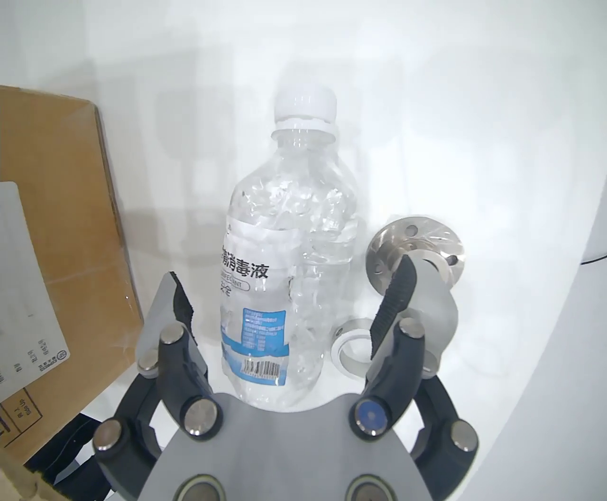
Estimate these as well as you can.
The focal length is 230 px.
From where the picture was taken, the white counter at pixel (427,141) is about 12.3 centimetres away.
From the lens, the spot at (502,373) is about 15.4 centimetres away.
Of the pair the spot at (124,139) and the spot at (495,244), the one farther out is the spot at (124,139).
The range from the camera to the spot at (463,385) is 16.5 centimetres.
